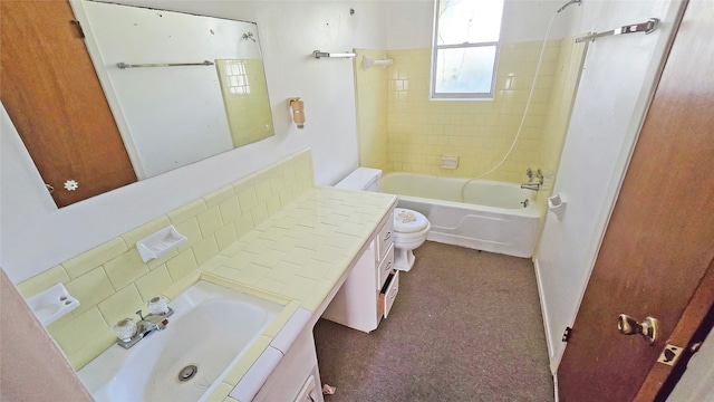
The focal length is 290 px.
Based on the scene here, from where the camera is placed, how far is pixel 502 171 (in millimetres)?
2979

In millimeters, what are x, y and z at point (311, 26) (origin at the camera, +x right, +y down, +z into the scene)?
(-261, -1007, 1687)

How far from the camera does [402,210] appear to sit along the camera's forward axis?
7.95 feet

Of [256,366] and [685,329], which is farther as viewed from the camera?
[256,366]

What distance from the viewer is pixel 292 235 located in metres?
1.36

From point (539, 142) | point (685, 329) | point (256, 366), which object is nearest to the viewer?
point (685, 329)

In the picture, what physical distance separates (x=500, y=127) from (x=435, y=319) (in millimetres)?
1944

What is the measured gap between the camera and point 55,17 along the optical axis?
2.40 ft

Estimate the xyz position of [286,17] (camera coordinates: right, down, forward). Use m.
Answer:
(-0.36, -0.93, 1.49)

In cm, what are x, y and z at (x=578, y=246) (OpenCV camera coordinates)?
(106, 22, 139)

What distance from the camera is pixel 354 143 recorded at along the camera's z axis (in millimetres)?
2455

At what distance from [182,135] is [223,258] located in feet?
1.66

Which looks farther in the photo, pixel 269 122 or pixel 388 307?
pixel 388 307

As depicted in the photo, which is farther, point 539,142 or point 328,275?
point 539,142

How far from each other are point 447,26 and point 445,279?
234cm

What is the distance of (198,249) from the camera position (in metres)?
1.14

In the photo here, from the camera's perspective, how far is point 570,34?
2.16 meters

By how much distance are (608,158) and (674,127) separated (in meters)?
0.46

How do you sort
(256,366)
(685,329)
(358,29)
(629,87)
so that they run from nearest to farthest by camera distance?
(685,329) → (256,366) → (629,87) → (358,29)

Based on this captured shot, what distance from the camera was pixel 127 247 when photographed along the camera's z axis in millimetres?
909

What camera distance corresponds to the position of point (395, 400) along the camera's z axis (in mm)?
1460

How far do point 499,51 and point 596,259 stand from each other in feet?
7.19

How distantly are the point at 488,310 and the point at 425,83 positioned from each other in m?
2.16
